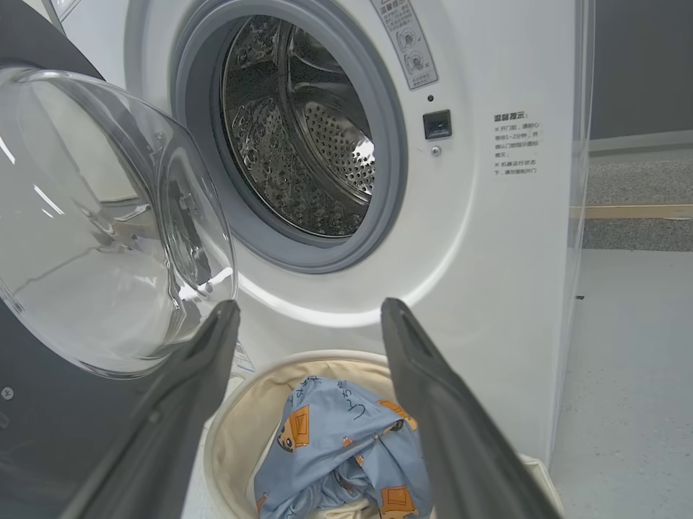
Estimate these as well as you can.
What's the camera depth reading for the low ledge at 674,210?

About 792 millimetres.

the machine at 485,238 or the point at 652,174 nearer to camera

That's the machine at 485,238.

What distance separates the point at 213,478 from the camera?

It's about 358 millimetres away.

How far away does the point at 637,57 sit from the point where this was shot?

It's about 916 millimetres away.

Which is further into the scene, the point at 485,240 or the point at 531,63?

I think the point at 485,240.

